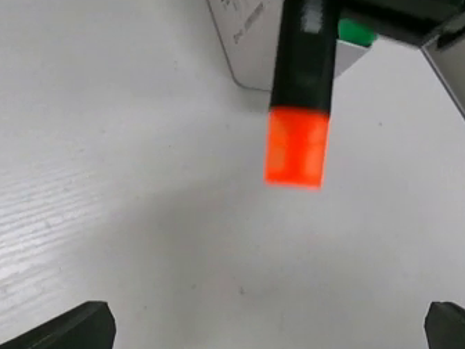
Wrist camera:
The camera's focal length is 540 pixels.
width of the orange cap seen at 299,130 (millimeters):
25
